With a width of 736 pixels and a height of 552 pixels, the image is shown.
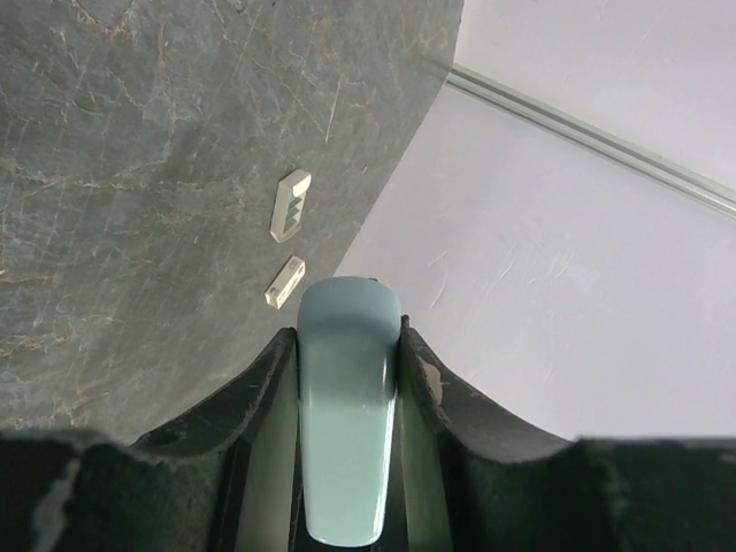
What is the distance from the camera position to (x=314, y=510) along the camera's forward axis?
0.520ft

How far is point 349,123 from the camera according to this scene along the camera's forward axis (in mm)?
506

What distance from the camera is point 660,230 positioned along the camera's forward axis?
0.83 m

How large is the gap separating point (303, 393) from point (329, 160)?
1.316 feet

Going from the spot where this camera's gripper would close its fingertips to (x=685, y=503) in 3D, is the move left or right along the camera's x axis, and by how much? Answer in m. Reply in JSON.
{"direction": "right", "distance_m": 0.026}

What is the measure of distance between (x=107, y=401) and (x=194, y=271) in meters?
0.11

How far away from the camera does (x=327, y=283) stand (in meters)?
0.14

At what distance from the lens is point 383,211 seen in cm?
85.4

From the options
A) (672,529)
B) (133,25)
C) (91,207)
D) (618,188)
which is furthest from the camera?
(618,188)

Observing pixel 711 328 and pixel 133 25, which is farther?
pixel 711 328

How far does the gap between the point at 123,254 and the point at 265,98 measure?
0.14 m

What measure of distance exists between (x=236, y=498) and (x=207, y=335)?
1.310 ft

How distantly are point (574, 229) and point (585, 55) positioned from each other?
0.881 feet

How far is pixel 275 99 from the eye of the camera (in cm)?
33.9

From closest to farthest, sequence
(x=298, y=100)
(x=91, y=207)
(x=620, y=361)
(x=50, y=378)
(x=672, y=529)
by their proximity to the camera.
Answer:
(x=672, y=529)
(x=91, y=207)
(x=50, y=378)
(x=298, y=100)
(x=620, y=361)

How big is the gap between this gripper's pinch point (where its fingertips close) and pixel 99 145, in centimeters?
15.1

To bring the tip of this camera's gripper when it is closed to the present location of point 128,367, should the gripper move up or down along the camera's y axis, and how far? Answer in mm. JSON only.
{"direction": "down", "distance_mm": 44}

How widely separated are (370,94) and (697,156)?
1.898ft

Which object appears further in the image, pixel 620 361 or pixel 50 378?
pixel 620 361

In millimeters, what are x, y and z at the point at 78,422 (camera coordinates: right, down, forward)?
(-185, 94, 311)

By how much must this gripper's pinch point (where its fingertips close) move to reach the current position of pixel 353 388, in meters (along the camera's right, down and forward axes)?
(0.002, 0.012, -0.013)

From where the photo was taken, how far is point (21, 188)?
0.19 metres

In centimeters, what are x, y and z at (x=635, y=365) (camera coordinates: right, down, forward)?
(42.1, 14.0, 79.1)

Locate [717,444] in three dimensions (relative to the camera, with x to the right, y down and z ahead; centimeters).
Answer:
(2.3, 1.1, 3.4)

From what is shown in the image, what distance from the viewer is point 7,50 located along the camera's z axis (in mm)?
159

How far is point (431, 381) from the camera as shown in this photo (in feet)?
0.33
